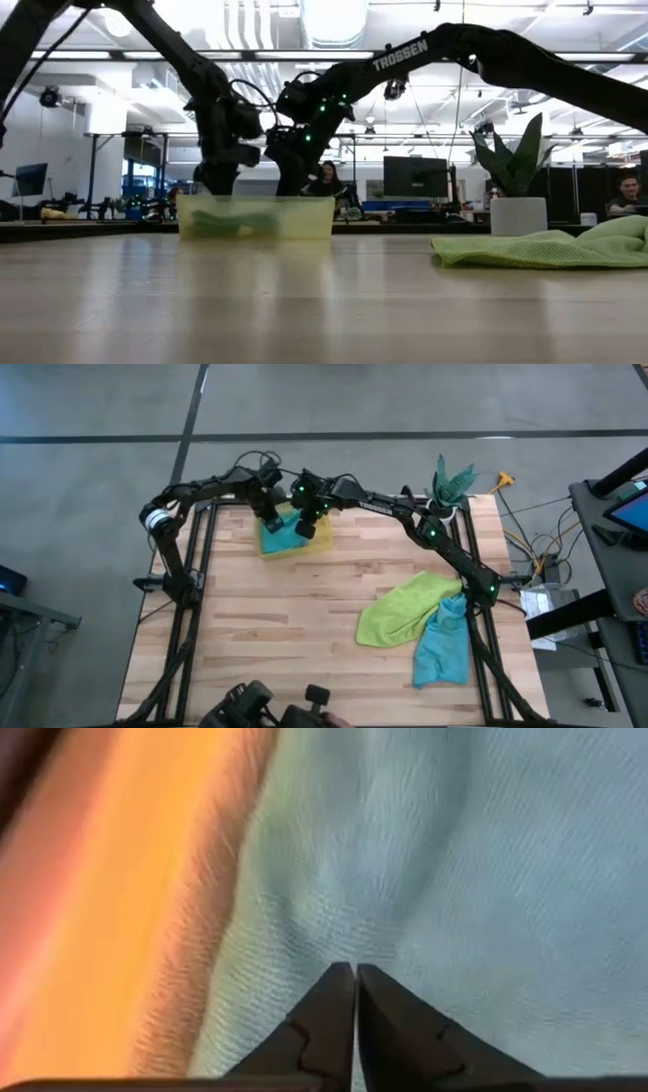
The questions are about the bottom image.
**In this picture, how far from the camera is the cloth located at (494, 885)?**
roughly 0.126 m

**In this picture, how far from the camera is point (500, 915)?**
roughly 0.128 m

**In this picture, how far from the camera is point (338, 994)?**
roughly 0.087 m

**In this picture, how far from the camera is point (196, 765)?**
roughly 0.138 m

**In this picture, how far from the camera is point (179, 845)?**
roughly 0.141 m

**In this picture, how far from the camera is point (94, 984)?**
roughly 0.146 m

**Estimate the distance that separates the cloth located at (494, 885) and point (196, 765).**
roughly 0.093 m

